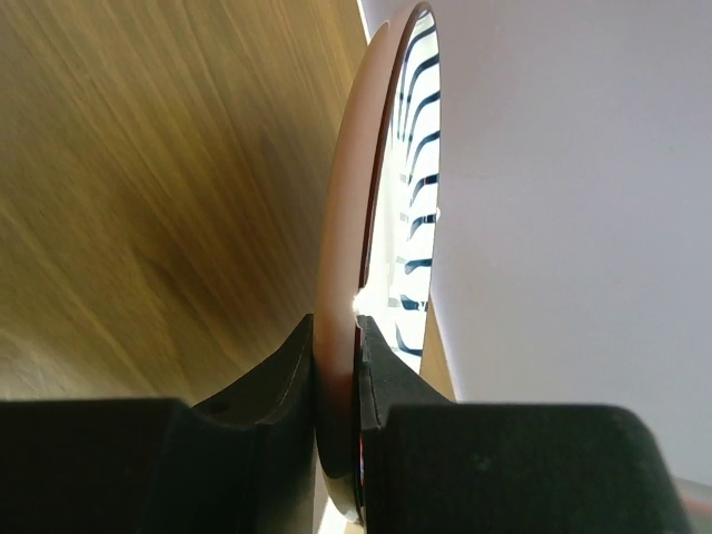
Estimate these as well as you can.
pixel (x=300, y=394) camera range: 3.5 inches
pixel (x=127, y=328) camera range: 6.8 inches
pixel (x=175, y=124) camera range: 7.3 inches
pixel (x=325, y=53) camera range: 10.8 inches
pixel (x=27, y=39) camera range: 5.4 inches
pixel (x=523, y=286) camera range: 16.1 inches
